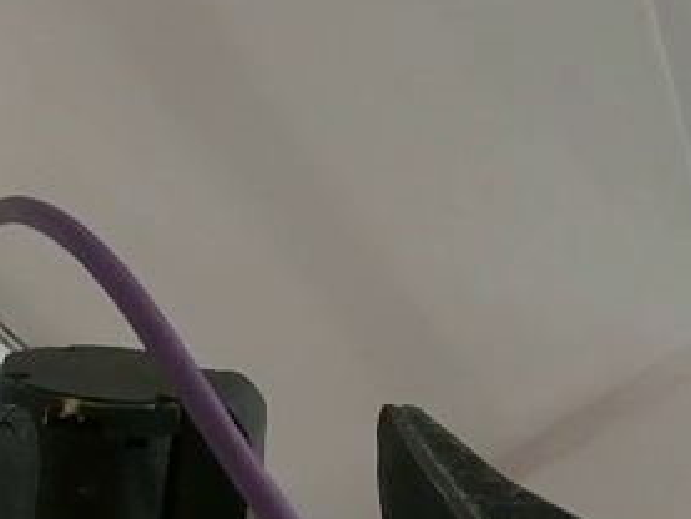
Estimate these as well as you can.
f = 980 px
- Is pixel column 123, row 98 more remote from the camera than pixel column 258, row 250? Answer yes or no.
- No.
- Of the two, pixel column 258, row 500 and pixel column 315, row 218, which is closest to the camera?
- From the camera's viewpoint, the closer of pixel column 258, row 500 and pixel column 315, row 218 is pixel column 258, row 500.
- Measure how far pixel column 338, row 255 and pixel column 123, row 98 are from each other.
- The distance from pixel column 338, row 255 to pixel column 123, row 98 is 0.238m.
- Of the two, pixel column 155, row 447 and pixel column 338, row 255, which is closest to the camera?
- Of pixel column 155, row 447 and pixel column 338, row 255, the one in front from the camera's view is pixel column 155, row 447.
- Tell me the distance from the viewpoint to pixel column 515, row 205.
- Seen from the camera, pixel column 515, row 205 lies at a depth of 0.866m.
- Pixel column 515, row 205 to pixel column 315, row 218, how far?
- The distance of pixel column 515, row 205 from pixel column 315, row 218 is about 0.179m.
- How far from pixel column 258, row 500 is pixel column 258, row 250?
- The 3D distance between pixel column 258, row 250 and pixel column 258, row 500 comes to 0.601m.
